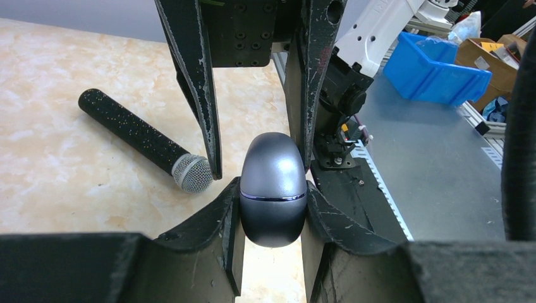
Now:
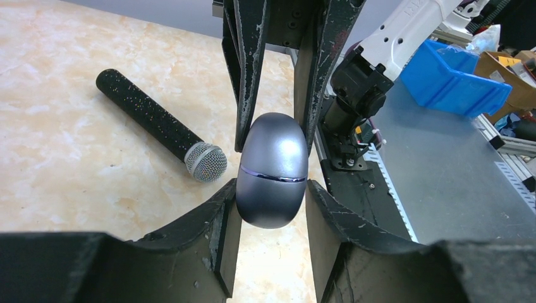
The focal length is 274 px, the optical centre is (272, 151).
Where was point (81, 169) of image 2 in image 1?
[68, 191]
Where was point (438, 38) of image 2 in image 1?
[419, 29]
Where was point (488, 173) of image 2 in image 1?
[475, 159]
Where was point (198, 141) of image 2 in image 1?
[184, 153]
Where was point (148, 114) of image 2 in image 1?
[132, 131]
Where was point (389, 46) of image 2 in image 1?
[363, 44]
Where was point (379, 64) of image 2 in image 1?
[355, 63]
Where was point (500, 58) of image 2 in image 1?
[483, 44]
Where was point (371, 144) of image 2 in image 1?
[359, 140]
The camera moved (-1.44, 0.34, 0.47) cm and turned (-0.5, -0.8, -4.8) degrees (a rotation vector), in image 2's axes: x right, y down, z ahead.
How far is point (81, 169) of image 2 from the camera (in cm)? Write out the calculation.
Match in image 1: (68, 191)
Lens distortion: small
With the camera's turn undone = (68, 191) rotated by (0.5, 0.8, 4.8) degrees = (72, 171)
Parallax in x = 72 − 81 = -9 px, too small to triangulate
Estimated depth ≈ 32.5 cm
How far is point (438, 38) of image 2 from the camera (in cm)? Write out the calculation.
Match in image 1: (419, 29)
Lens distortion: small
With the camera's turn undone = (419, 29) rotated by (0.5, 0.8, 4.8) degrees = (434, 38)
Parallax in x = 434 − 438 = -4 px, too small to triangulate
Estimated depth ≈ 116.4 cm
